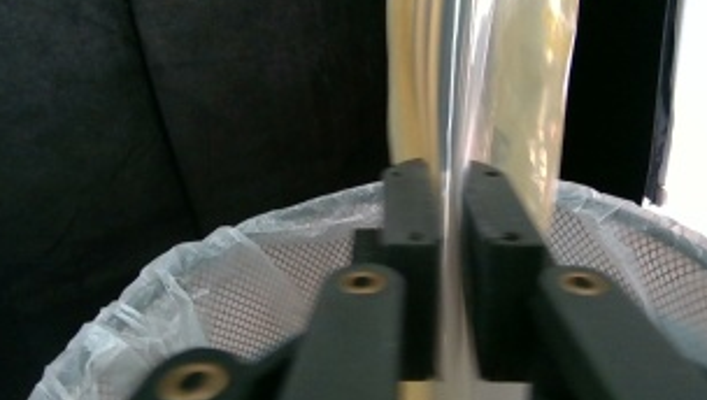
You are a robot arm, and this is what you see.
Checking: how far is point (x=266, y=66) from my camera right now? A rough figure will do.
111 cm
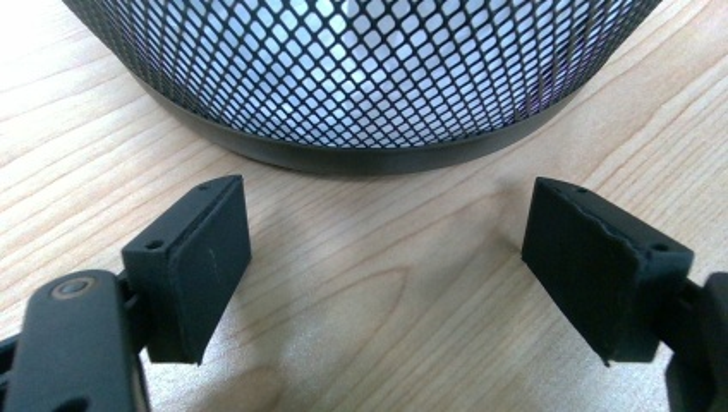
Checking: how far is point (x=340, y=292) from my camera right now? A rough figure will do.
13 cm
